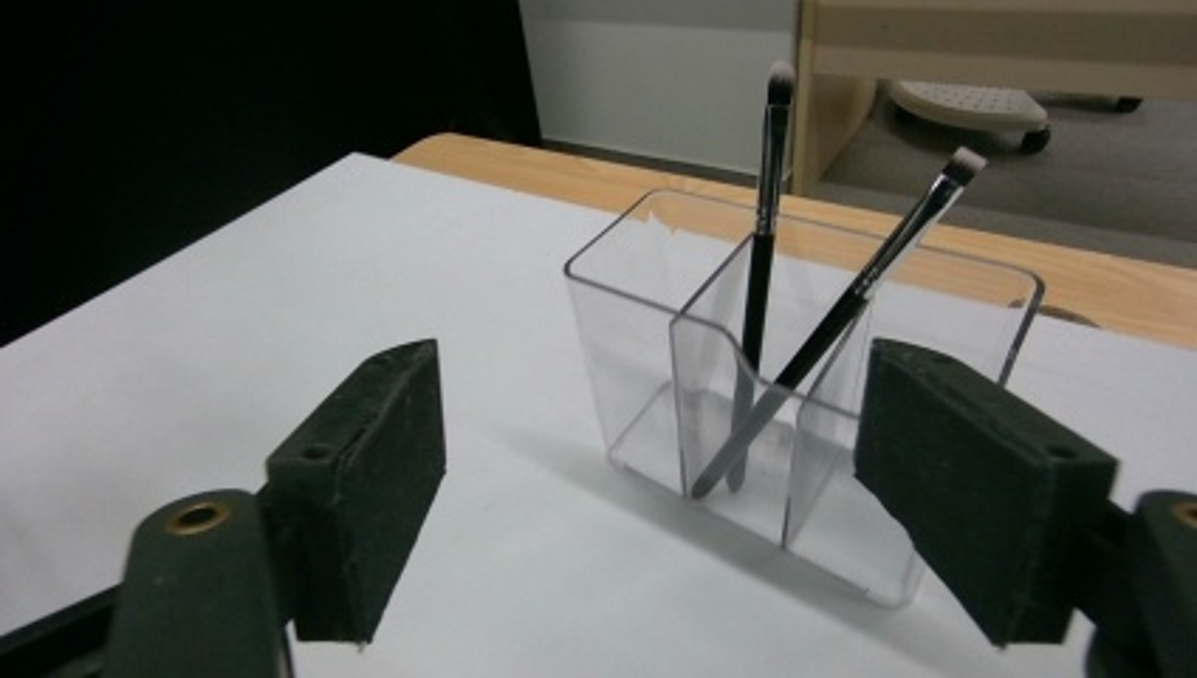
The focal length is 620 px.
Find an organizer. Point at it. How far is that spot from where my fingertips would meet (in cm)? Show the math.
Where the fingertips would meet: at (645, 374), depth ≈ 11.2 cm
Organizer: at (659, 275), depth ≈ 23.9 cm
Ahead = object depth − fingertip depth = 23.9 − 11.2 = 12.7 cm
Right of the fingertips ≈ 1.5 cm
Down from the fingertips ≈ -3.1 cm
Straight-line distance = √(ahead² + right² + down²) = √(12.7² + 1.5² + (-3.1)²) = 13.2 cm
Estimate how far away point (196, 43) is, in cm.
108.6
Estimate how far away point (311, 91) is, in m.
1.290
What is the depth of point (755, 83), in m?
1.374
